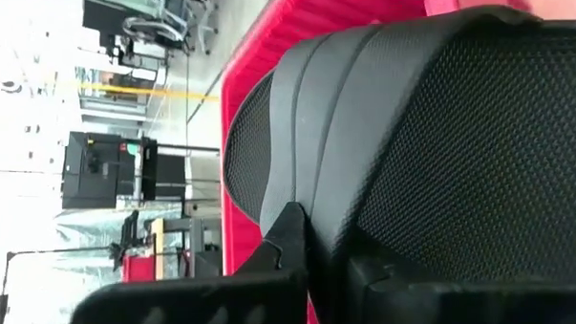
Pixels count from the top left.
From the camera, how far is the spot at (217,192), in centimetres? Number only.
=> 330.2
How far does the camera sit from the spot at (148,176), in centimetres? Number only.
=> 267.3
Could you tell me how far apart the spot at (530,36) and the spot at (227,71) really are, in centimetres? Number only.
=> 50.2
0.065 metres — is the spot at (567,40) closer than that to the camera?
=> no
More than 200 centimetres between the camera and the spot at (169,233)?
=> yes
